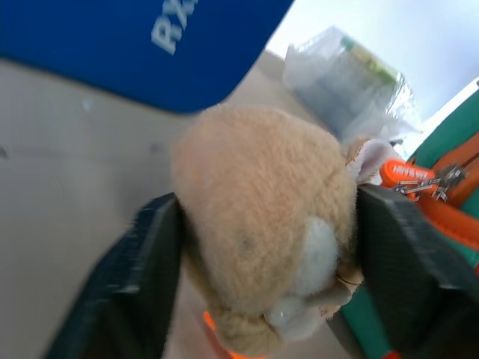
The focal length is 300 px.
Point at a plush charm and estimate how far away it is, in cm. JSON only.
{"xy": [262, 218], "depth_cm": 7.4}
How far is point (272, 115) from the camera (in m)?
0.089
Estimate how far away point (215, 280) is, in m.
0.082
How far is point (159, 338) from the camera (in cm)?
6.9
